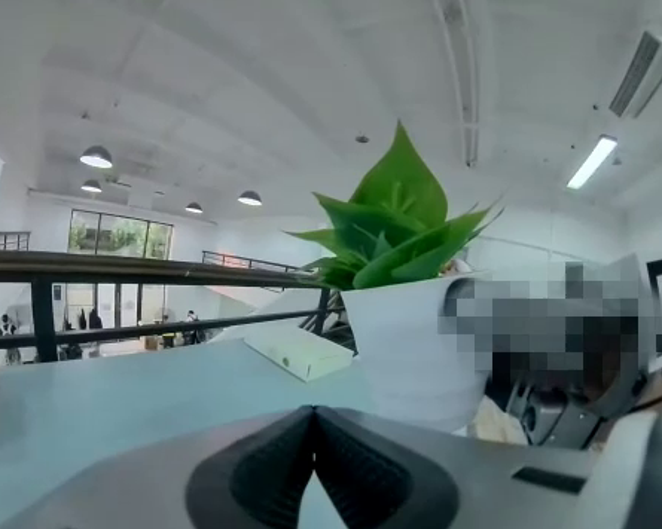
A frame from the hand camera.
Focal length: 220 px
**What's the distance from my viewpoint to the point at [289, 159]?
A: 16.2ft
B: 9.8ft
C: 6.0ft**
A

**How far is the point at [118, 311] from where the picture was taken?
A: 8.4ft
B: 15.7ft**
B

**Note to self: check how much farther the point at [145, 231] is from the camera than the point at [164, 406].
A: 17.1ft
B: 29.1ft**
A

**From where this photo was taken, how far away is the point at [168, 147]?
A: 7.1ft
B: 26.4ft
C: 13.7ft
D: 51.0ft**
C

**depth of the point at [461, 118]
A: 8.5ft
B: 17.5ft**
A

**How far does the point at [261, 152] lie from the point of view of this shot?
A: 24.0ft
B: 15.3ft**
B

